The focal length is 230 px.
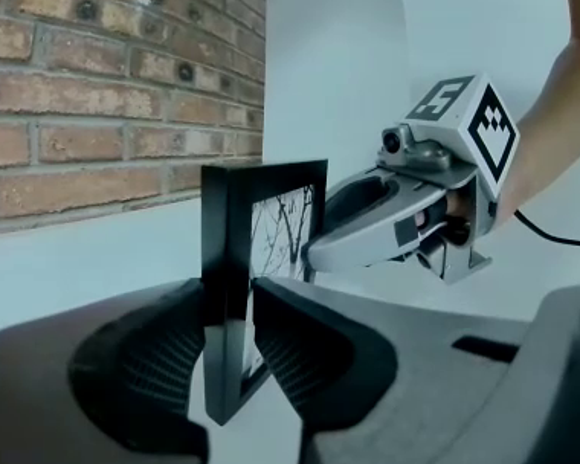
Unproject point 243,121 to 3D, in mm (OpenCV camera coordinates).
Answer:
(-96, -241, 457)

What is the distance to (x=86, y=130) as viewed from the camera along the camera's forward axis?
0.191m

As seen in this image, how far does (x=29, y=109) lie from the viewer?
0.122 metres

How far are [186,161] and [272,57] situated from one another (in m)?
0.250

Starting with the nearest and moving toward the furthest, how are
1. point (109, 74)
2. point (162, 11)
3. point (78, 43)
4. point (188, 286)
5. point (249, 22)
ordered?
1. point (188, 286)
2. point (78, 43)
3. point (109, 74)
4. point (162, 11)
5. point (249, 22)

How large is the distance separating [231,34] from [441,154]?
45.0cm

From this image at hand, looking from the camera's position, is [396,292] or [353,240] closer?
[353,240]

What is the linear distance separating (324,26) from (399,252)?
35.9 centimetres

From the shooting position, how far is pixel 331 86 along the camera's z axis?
1.052 ft

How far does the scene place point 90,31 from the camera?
139 millimetres

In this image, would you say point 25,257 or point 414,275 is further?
point 414,275

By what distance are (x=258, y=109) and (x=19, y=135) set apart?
1.568 feet

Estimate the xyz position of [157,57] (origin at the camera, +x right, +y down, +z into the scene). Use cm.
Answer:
(-18.7, -25.5, 23.5)

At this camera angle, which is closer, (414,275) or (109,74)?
(109,74)

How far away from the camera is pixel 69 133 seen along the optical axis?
174mm

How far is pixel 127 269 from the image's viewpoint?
29.2cm

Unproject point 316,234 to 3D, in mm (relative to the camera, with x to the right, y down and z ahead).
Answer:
(18, 2, 165)

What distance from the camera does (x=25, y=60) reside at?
0.093 metres

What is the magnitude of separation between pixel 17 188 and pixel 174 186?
235mm

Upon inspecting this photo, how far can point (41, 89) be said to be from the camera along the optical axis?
0.408 feet

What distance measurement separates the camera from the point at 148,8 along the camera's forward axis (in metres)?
0.186

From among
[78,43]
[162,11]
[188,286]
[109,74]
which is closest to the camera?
[188,286]

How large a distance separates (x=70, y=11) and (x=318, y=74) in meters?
0.373
